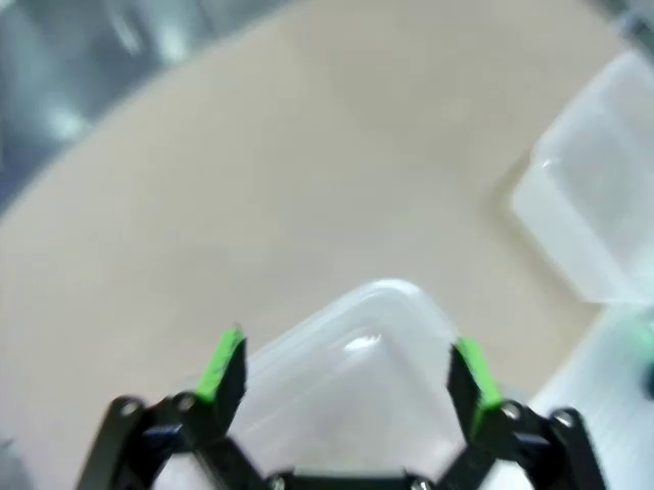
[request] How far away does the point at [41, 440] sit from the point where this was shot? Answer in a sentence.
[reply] It's about 12.2 inches away.
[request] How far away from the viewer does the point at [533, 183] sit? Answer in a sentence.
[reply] I'd say 12.9 inches.
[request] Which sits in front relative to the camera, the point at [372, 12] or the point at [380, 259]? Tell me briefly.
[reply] the point at [380, 259]
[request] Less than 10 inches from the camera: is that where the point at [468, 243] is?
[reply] no
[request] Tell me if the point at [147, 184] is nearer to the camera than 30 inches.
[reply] yes
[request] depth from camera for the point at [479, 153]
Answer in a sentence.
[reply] It's roughly 15.7 inches from the lens.
